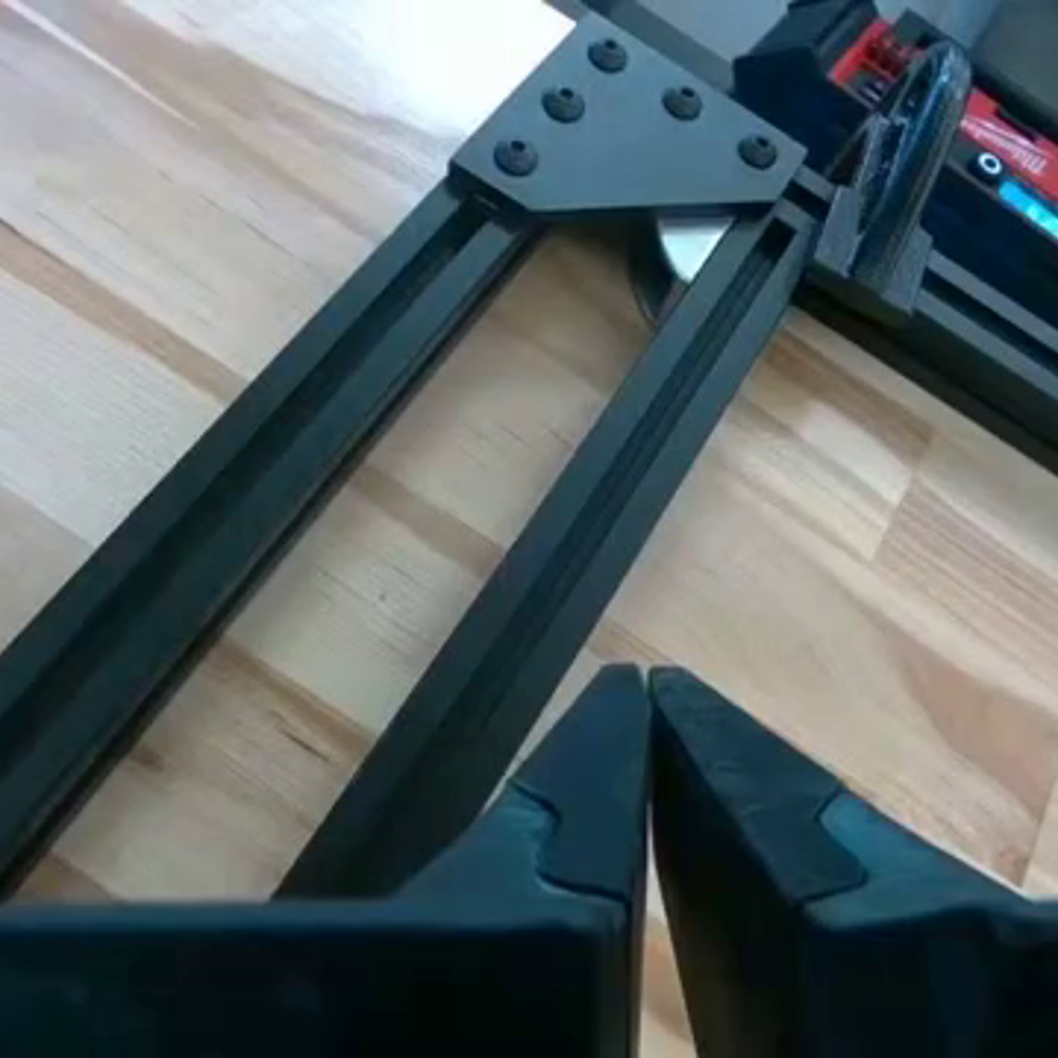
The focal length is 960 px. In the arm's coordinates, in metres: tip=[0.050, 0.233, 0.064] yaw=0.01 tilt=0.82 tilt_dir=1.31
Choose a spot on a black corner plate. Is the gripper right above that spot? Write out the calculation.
Black corner plate: at (636, 124)
Spot straight below the gripper: (514, 802)
Error right in the image ~ 0.018 m
Error up in the image ~ 0.140 m
Image right, in the arm's axes = (cos(yaw), sin(yaw)) = (cos(0.01), sin(0.01)) = (1.000, 0.010)
Image up, in the arm's axes = (-sin(yaw), cos(yaw)) = (-0.010, 1.000)
Move = error right * image right + error up * image up = 0.018 * (1.000, 0.010) + 0.140 * (-0.010, 1.000) = (0.017, 0.140) m
New position = tip + move = (0.050, 0.233) + (0.017, 0.140) = (0.067, 0.373) m
Length of the move = sqrt(0.017**2 + 0.140**2) = 0.141 m
Lined up (within 0.02 m)? 0.141 >= 0.02, so no
